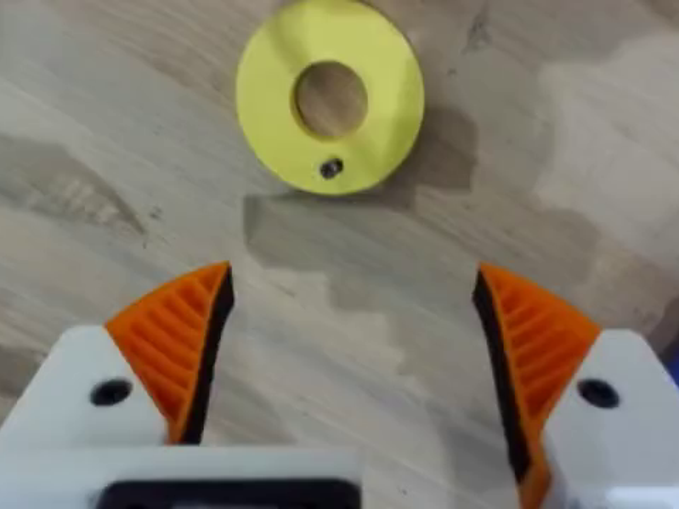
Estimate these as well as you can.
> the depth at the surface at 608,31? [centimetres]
23.6 cm
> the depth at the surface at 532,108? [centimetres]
25.3 cm
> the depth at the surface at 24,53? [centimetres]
26.3 cm
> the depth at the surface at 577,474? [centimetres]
8.3 cm
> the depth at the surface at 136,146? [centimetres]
27.8 cm
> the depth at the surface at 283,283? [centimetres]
30.4 cm
